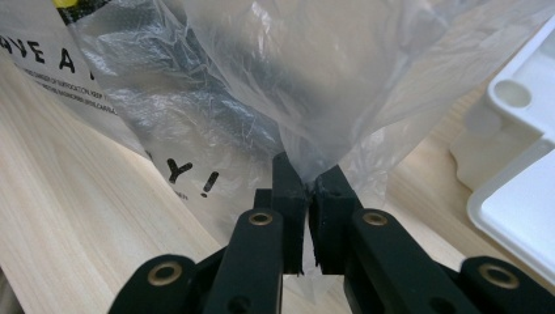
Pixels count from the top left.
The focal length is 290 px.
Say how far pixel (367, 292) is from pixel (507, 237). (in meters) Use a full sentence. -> Measured point to point, pixel (367, 292) and pixel (507, 237) are 0.152 meters apart.
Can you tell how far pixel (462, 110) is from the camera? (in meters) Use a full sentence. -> Pixel (462, 110) has a depth from the camera of 0.217 meters.
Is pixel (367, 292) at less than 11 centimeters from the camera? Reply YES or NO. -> YES
